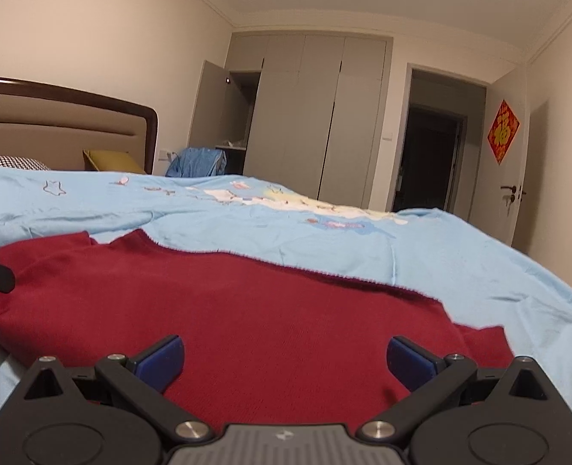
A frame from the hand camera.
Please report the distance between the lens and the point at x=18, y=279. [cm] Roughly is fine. 20 cm
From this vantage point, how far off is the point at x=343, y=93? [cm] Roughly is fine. 287 cm
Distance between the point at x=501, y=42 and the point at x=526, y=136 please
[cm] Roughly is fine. 148 cm
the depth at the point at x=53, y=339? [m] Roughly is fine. 0.15 m
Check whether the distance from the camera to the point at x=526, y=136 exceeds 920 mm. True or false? true
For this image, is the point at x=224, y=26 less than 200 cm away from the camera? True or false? false
